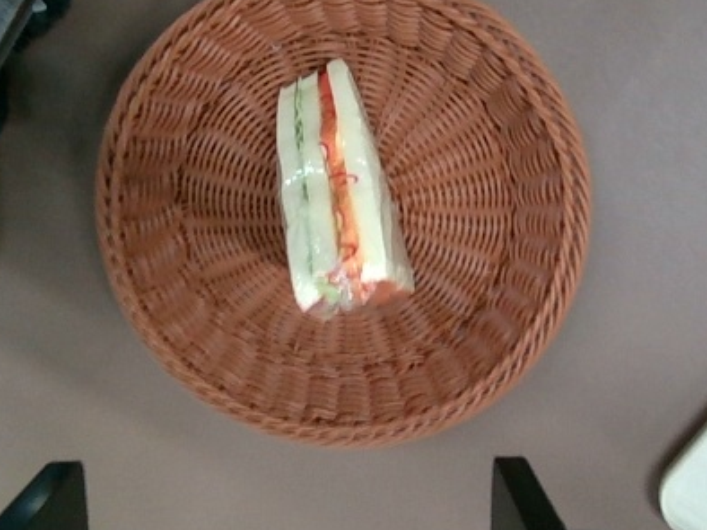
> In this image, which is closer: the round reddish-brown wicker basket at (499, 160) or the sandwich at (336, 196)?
The sandwich
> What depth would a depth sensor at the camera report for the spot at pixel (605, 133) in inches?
17.3 in
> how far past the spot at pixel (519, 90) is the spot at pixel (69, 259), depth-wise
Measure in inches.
4.1 in
